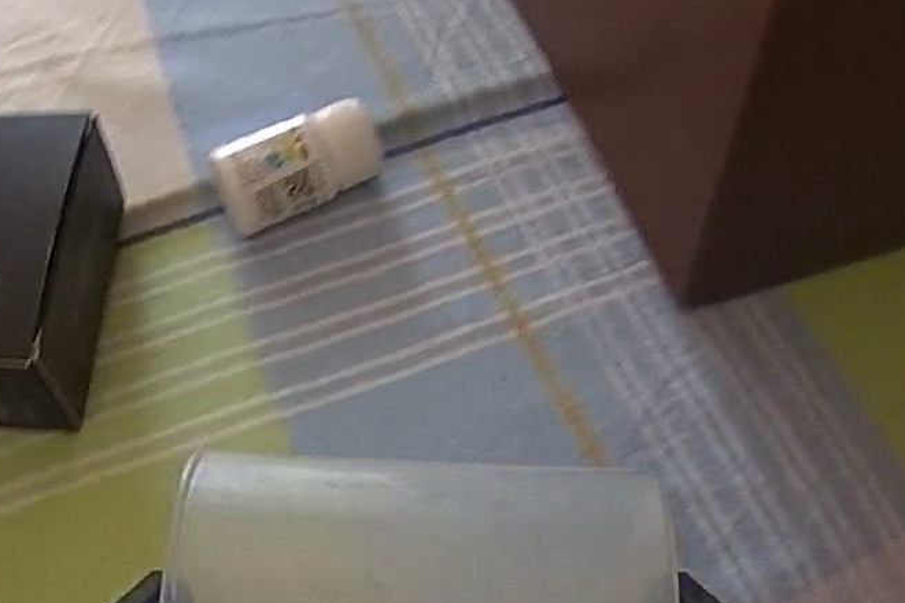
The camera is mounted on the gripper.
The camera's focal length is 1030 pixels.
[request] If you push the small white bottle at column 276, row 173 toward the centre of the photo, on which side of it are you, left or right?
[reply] Left
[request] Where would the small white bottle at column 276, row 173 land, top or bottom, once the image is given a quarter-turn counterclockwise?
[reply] Bottom
